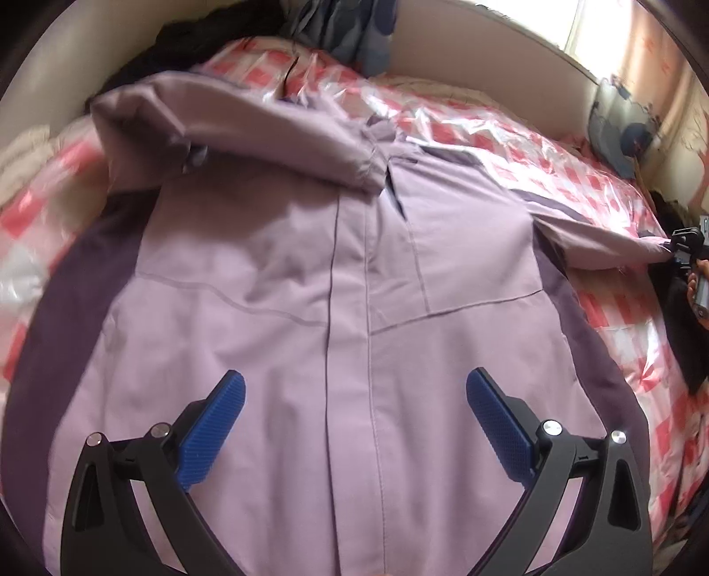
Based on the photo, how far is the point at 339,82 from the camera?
0.428 meters

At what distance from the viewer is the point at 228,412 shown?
0.094m

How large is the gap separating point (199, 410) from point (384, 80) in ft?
2.481

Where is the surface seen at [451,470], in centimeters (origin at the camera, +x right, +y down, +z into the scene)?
(5.8, 10.3, 13.7)

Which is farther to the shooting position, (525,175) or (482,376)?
(525,175)

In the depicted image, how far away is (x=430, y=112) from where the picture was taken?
18.23 inches

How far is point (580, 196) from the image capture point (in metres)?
0.422

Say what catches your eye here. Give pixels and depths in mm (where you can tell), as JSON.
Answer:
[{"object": "pink checked plastic sheet", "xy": [554, 151], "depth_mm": 514}, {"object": "lilac jacket", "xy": [355, 284]}, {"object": "sleeve", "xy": [594, 244]}]

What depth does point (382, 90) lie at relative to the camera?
46.7 cm

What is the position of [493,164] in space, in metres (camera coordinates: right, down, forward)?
(0.256, -0.254, 0.417)

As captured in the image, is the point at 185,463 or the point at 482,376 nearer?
the point at 185,463

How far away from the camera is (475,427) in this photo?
14.8cm

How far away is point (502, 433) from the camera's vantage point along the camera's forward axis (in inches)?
2.99

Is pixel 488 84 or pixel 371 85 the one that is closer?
pixel 371 85

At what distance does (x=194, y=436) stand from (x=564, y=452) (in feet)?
0.363

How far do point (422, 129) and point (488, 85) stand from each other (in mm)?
599

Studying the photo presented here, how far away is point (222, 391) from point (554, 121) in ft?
4.318

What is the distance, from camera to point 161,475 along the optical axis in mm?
46
